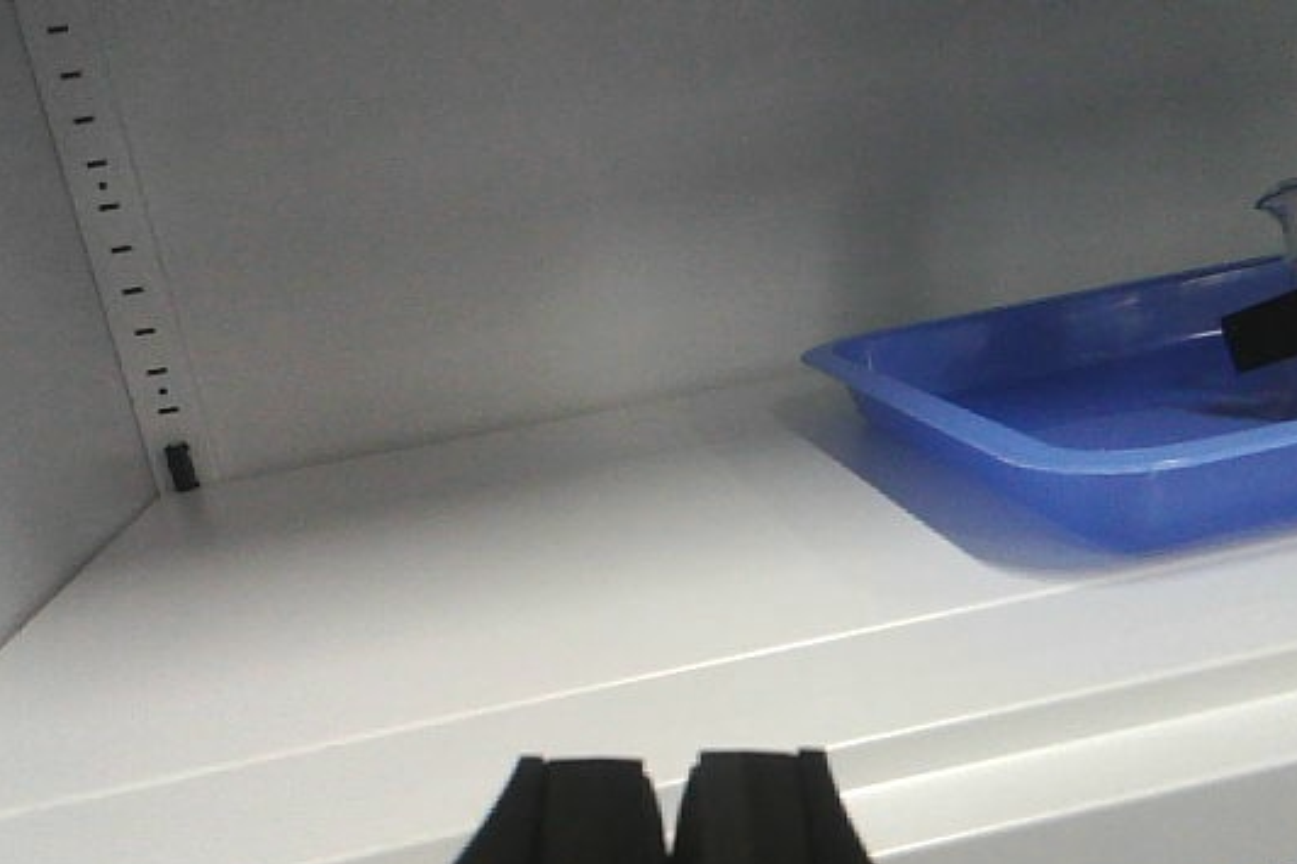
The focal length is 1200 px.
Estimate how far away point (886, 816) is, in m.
0.225
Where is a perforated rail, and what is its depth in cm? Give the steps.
Location: (125, 247)
Opposite edges: (88, 248), (149, 232)
Size in pixels = sqrt((149 - 88)^2 + (248 - 232)^2) = 63 px
Physical size: about 2.9 cm
Distance = focal length * physical size / size in pixels = 1200 * 2.9 / 63 = 55.2 cm
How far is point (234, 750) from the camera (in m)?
0.289
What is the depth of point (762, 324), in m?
0.629
